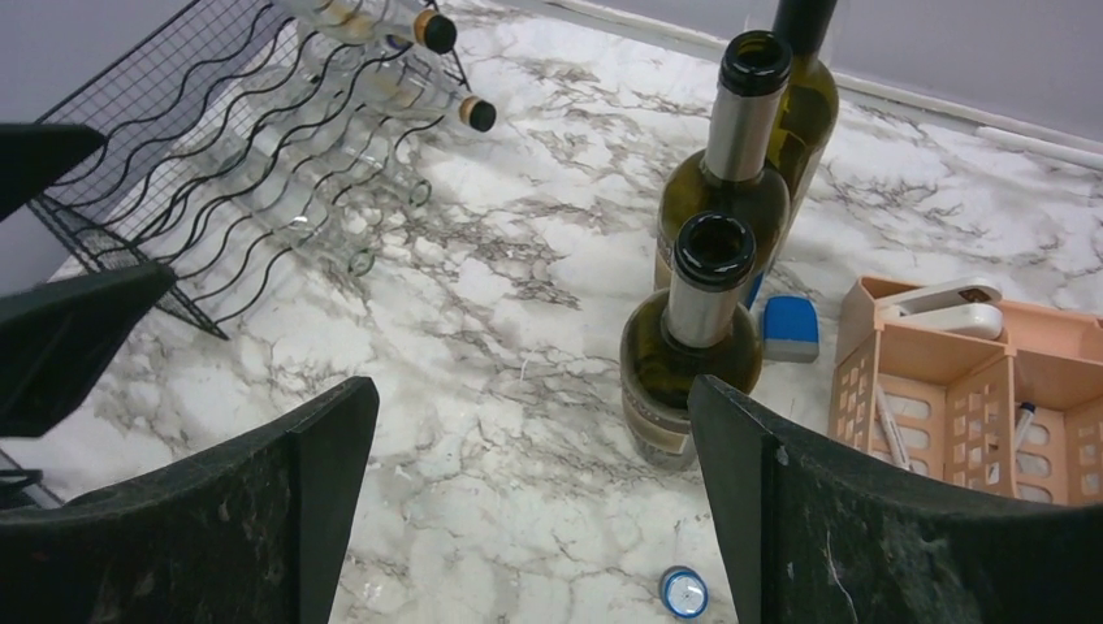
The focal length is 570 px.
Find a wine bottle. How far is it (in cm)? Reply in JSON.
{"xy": [687, 338], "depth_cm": 25.0}
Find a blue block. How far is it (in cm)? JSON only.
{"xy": [791, 324], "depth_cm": 46.1}
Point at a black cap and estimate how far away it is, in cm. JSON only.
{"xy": [714, 246], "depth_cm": 19.9}
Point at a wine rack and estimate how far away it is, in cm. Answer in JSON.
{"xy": [135, 208], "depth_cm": 63.2}
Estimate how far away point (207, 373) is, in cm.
54.2
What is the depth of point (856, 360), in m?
0.414
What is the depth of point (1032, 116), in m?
0.531
